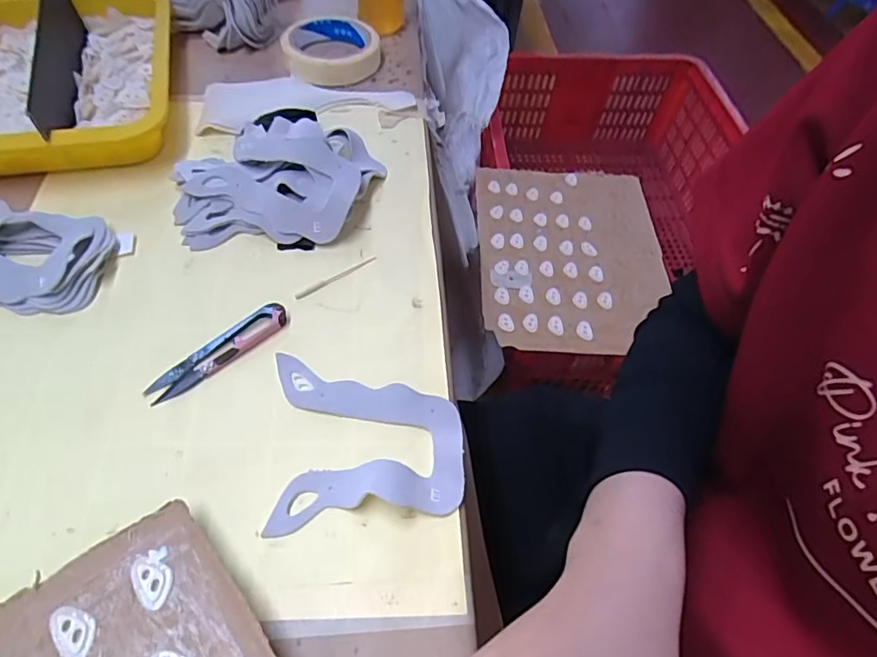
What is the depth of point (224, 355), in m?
0.337
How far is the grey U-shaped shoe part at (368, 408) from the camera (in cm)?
31.8
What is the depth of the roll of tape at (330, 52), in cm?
55.3
